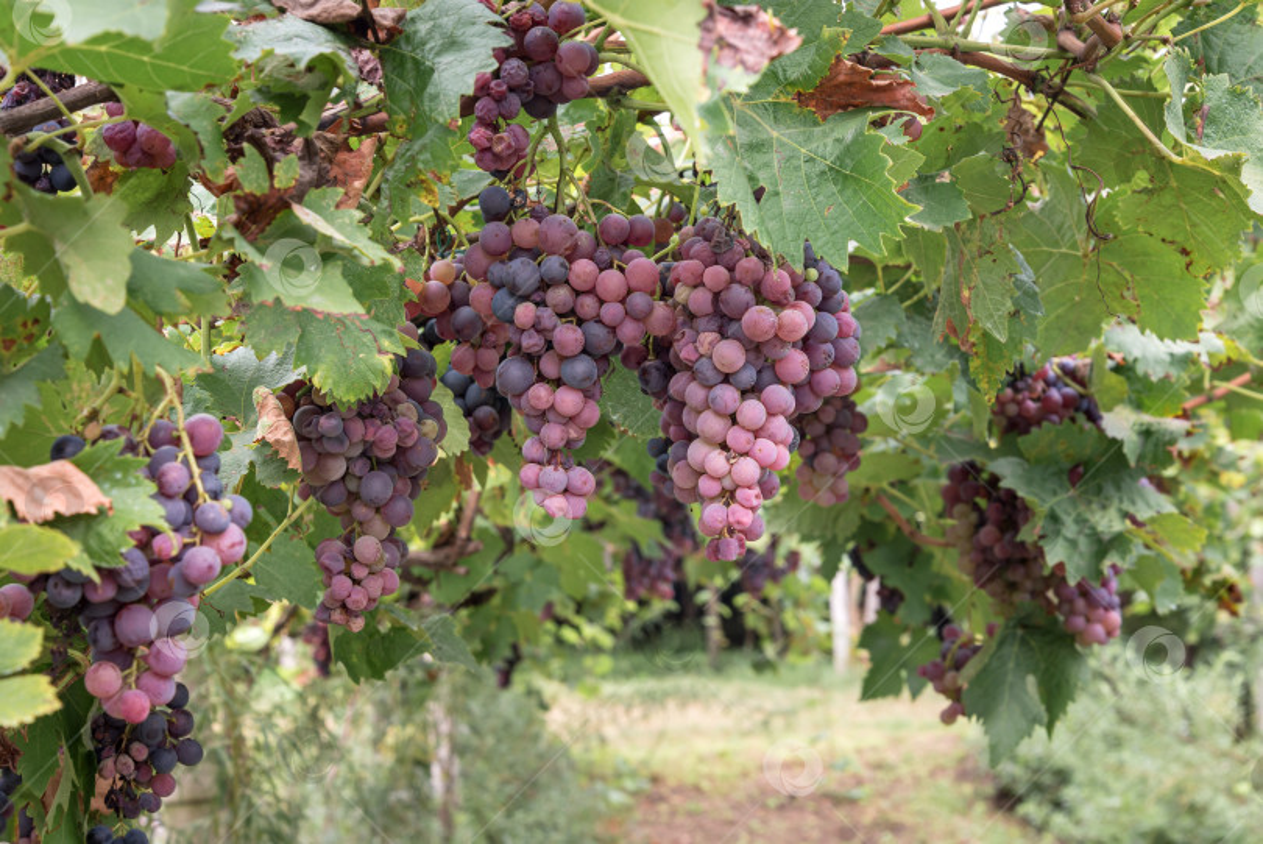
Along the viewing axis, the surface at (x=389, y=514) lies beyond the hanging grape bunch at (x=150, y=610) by 15.8 cm.
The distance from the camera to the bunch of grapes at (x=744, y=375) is 71.6 cm.
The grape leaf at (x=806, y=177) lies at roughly 71.6 cm from the camera.
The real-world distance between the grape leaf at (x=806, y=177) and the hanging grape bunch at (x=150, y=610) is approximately 37.1 cm.
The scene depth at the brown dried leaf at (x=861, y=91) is 71.8 cm.
